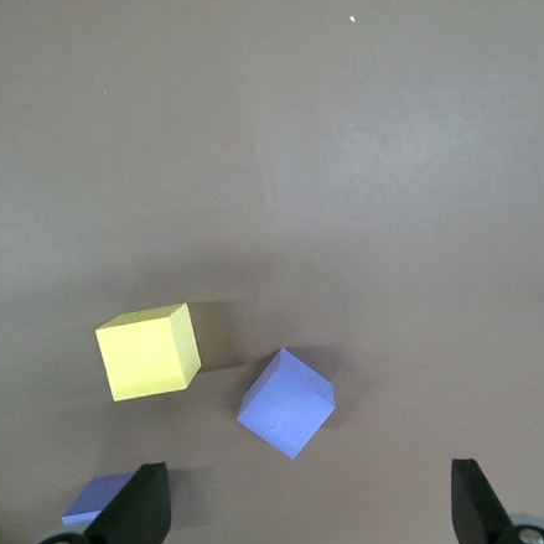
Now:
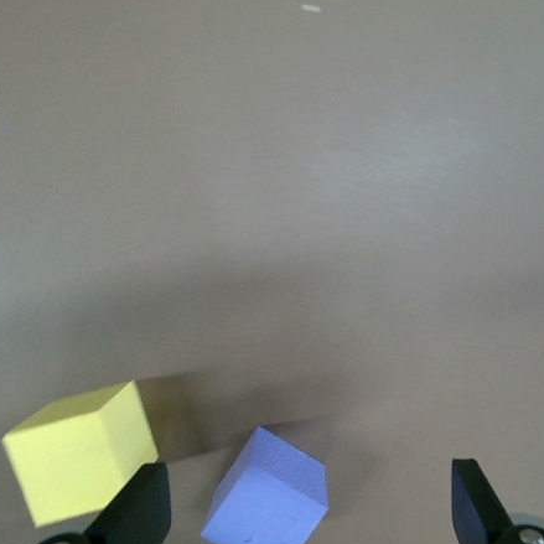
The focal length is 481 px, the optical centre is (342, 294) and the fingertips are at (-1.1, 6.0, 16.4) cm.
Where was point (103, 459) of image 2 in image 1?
[168, 356]
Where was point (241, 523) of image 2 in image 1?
[267, 413]
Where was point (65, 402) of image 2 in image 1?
[133, 314]
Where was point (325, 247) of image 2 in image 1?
[347, 210]
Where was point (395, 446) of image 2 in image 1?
[391, 379]
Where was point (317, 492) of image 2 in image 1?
[327, 396]
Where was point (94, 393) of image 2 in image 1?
[158, 309]
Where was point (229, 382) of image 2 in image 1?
[262, 311]
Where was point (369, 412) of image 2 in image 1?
[371, 346]
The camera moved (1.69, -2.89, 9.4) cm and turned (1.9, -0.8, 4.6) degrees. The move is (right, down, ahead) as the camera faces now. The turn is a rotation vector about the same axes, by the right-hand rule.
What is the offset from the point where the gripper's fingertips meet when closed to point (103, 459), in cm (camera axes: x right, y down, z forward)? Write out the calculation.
Same point in image 1: (168, 356)
Lens distortion: small
Without the rotation = (168, 356) rotated by (-1.9, 0.8, -4.6) degrees = (181, 385)
Parallax in x = 181 - 103 = 78 px
Pixels from centre = 181 - 342 = -161 px
Depth = (focal length * move right - pixels from centre * move ahead) / parallax = (481 * 1.69 - (-161) * 9.4) / 78 = (812.89 - (-1513.4)) / 78 = 2326.29 / 78 = 29.8 cm
Right of the camera: about -15.0 cm
Down from the camera: about 10.3 cm
From the fingertips = (right, down, depth) - fingertips = (-15.0, 10.3, 29.8) - (-1.1, 6.0, 16.4) = (-13.9, 4.3, 13.4) cm
Between the fingers? no
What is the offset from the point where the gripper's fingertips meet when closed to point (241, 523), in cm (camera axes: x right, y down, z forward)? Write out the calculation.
Same point in image 1: (267, 413)
Lens distortion: small
Without the rotation = (267, 413) rotated by (-1.9, 0.8, -4.6) degrees = (284, 435)
Parallax in y = 435 - 523 = -88 px
Pixels from centre = 435 - 294 = 141 px
Depth = (focal length * move down - pixels from centre * move ahead) / parallax = (481 * (-2.89) - 141 * 9.4) / (-88) = (-1390.09 - 1325.4) / (-88) = -2715.49 / (-88) = 30.9 cm
Right of the camera = (x - centre x) * depth / focal length = (241 - 342) * 30.9 / 481 = -6.5 cm
Down from the camera = (y - centre y) * depth / focal length = (523 - 294) * 30.9 / 481 = 14.7 cm
From the fingertips = (right, down, depth) - fingertips = (-6.5, 14.7, 30.9) - (-1.1, 6.0, 16.4) = (-5.4, 8.7, 14.5) cm
Between the fingers? no
